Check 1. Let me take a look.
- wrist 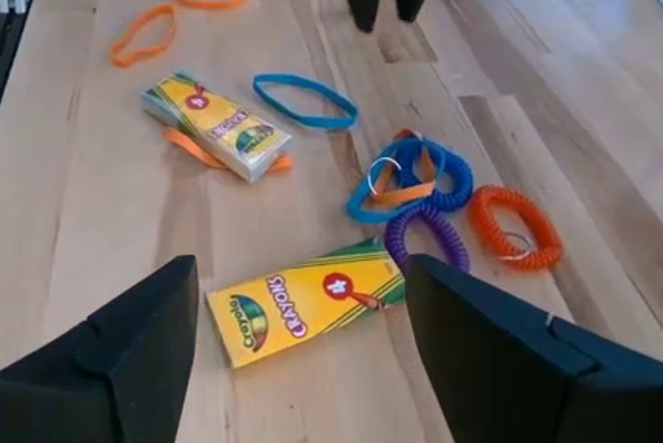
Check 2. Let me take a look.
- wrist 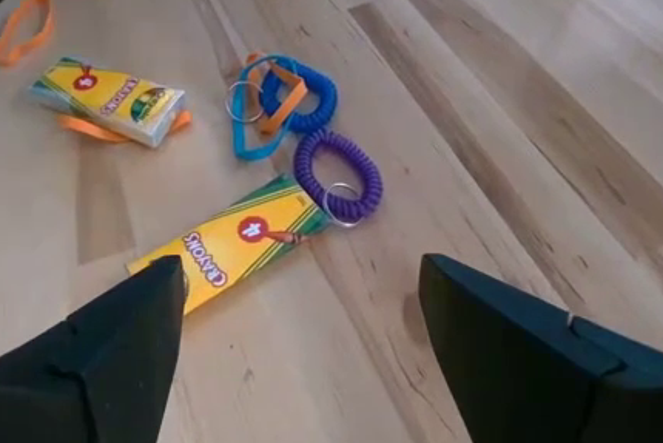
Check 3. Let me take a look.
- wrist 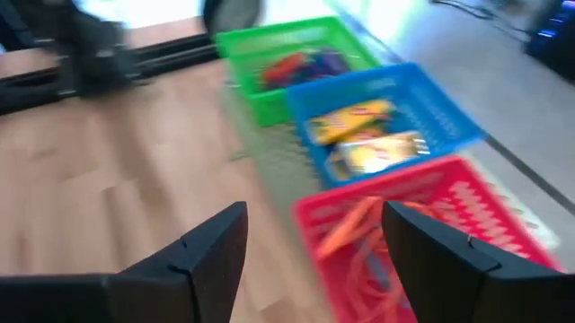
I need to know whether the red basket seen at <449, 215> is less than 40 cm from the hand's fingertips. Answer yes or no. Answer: yes
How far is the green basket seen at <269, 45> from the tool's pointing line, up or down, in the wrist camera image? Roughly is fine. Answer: 6 cm up
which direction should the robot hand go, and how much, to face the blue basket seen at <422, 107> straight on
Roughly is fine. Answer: 12 cm right, 0 cm up
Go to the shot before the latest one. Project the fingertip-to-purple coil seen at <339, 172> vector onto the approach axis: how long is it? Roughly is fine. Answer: 17 cm
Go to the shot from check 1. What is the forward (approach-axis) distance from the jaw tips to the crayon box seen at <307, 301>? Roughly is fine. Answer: 11 cm
